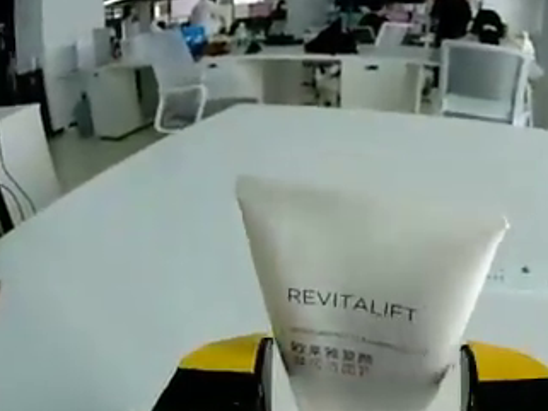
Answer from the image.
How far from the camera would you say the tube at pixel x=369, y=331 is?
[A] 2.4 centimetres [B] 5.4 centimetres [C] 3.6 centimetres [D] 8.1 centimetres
D
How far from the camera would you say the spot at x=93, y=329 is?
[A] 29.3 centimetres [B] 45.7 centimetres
A
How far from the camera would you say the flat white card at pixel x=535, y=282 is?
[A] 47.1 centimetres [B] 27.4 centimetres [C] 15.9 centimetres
B
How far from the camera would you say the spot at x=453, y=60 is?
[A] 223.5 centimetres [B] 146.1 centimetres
B
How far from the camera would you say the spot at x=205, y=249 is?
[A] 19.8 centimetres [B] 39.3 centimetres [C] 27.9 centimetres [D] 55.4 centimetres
B
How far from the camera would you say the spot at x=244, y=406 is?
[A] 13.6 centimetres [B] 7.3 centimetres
B
